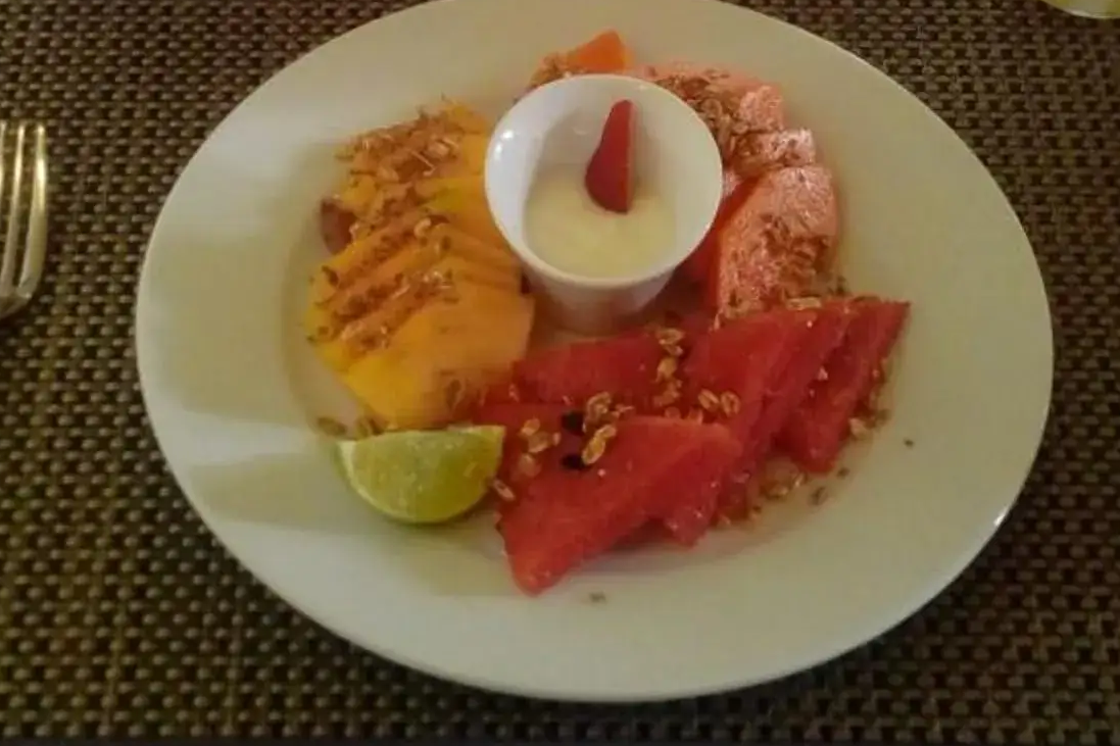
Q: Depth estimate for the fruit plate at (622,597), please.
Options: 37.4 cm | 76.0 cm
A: 76.0 cm
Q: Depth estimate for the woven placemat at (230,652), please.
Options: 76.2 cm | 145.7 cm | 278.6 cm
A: 76.2 cm
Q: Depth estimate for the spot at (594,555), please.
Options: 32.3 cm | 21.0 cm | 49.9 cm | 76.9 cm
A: 76.9 cm
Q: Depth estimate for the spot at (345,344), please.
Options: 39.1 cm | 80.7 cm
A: 80.7 cm
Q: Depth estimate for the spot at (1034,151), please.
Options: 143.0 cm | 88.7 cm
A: 88.7 cm
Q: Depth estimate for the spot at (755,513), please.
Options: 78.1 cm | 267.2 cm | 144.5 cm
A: 78.1 cm
